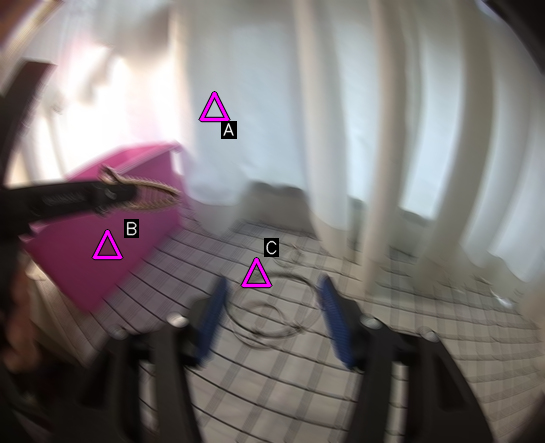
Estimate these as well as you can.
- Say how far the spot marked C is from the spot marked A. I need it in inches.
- ~11.3in.
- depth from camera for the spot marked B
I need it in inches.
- ~10.1in.
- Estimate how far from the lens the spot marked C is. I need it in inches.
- ~13.5in.
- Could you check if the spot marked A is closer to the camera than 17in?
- Yep.
